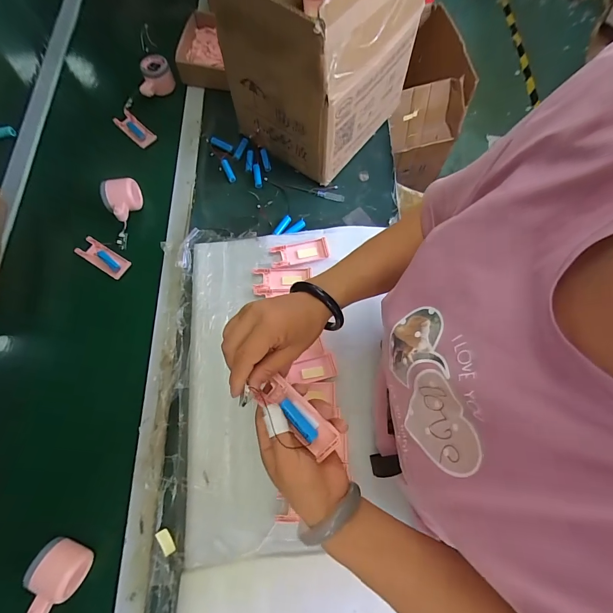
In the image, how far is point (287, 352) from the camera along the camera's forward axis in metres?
0.326

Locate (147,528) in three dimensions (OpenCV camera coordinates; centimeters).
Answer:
(-22.8, 31.7, 47.8)

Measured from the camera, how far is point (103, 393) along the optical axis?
68.4cm

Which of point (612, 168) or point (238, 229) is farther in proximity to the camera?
point (238, 229)

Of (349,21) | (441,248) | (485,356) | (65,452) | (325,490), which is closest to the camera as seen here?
(485,356)

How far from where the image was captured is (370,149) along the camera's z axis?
689mm

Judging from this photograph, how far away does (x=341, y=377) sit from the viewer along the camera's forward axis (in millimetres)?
543

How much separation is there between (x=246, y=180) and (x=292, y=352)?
464mm

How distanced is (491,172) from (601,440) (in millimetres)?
183

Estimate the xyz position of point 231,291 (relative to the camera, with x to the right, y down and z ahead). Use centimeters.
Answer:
(-13.1, -2.5, 58.3)

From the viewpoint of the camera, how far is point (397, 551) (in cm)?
28.8

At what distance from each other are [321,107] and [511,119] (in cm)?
174.6

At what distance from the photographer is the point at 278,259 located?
598mm

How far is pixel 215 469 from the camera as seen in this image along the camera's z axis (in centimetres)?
50.1

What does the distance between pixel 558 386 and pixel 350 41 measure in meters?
0.481

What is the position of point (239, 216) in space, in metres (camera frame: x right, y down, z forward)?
(-0.130, -0.174, 0.644)

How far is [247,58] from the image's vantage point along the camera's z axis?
0.512 m

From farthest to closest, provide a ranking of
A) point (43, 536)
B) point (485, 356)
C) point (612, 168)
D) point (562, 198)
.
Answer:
point (43, 536) > point (485, 356) > point (562, 198) > point (612, 168)

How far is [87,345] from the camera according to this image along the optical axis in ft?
2.220

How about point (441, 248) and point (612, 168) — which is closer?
point (612, 168)

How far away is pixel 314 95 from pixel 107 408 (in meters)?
0.693

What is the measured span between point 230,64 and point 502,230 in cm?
53.9

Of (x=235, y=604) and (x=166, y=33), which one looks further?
(x=166, y=33)
